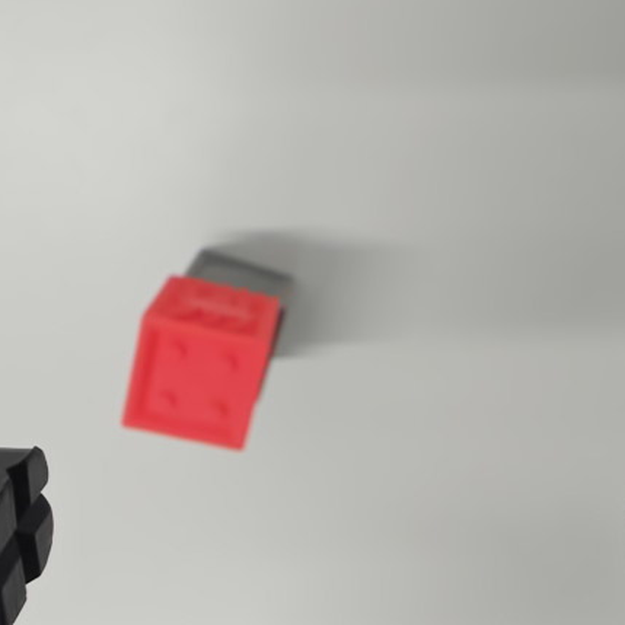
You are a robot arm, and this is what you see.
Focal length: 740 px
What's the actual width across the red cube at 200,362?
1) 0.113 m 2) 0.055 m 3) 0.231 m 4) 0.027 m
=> 2)
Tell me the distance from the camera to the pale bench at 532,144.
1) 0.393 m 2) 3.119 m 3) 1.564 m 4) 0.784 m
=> 1)
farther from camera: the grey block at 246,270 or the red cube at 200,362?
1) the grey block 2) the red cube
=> 1)
